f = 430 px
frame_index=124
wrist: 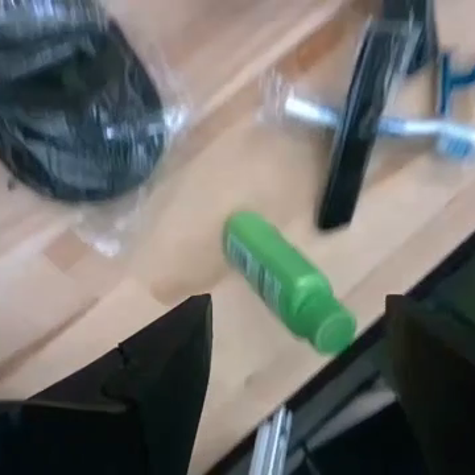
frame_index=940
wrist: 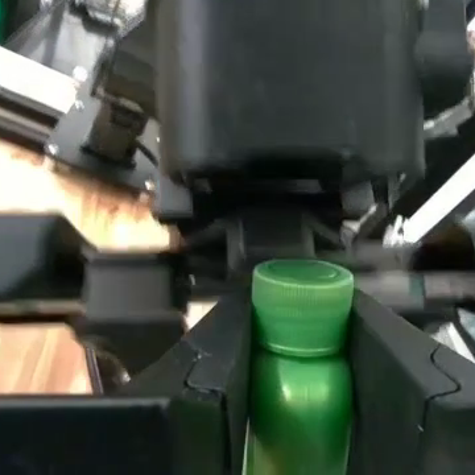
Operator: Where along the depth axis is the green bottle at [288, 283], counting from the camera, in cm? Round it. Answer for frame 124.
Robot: 20
